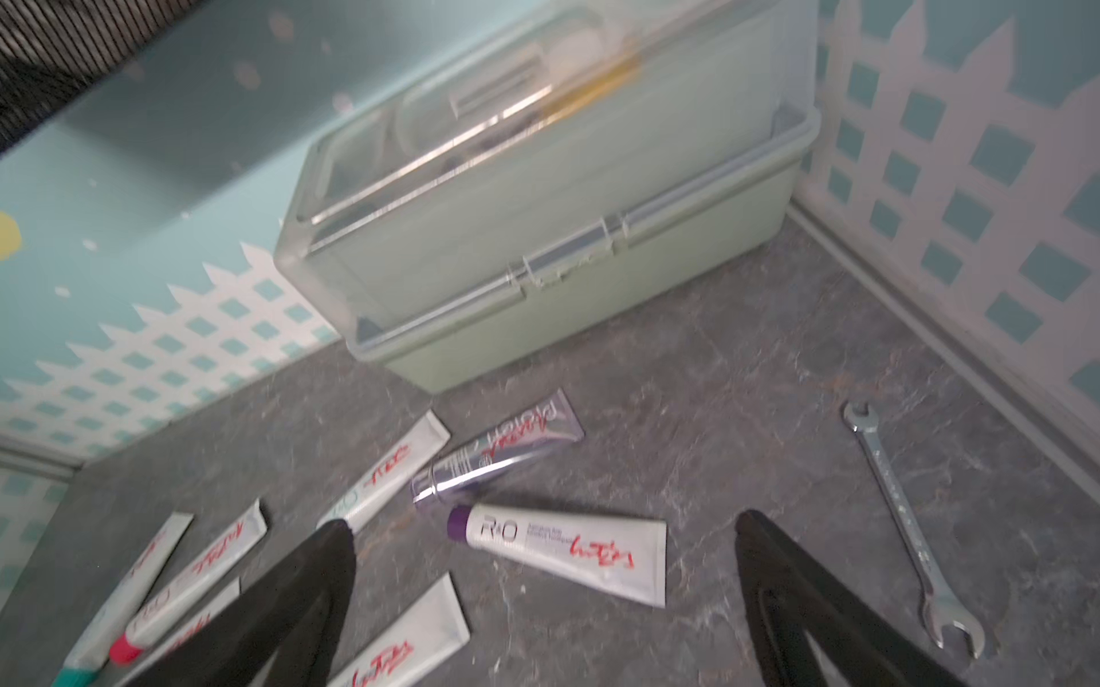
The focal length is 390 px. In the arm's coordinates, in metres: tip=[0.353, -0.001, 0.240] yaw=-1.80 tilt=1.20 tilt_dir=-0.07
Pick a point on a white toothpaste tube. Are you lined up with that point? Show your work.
White toothpaste tube: pixel (605, 552)
Going straight down, the gripper lands at: (669, 641)
Error right in the picture ≈ -0.035 m
Error up in the picture ≈ 0.050 m
Picture right, in the arm's axes = (cos(yaw), sin(yaw)) = (cos(-1.80), sin(-1.80)) = (-0.227, -0.974)
Picture up, in the arm's axes = (-sin(yaw), cos(yaw)) = (0.974, -0.227)
Move = error right * picture right + error up * picture up = -0.035 * (-0.227, -0.974) + 0.050 * (0.974, -0.227) = (0.057, 0.023) m
Target = tip + move = (0.353, -0.001) + (0.057, 0.023) = (0.410, 0.022) m
Length of the move = sqrt(0.057^2 + 0.023^2) = 0.061 m
Lined up (within 0.02 m)? 0.061 >= 0.02, so no
